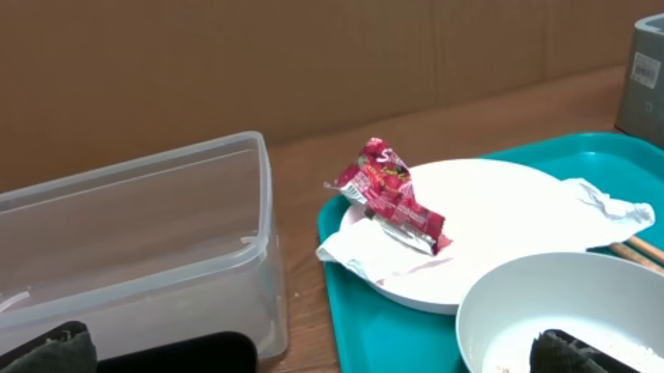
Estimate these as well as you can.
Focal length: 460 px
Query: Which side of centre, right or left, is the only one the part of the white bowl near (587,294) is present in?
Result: Right
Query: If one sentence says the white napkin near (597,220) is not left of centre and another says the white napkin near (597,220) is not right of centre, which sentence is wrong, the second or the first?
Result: The second
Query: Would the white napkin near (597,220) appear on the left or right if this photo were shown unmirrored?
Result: Right
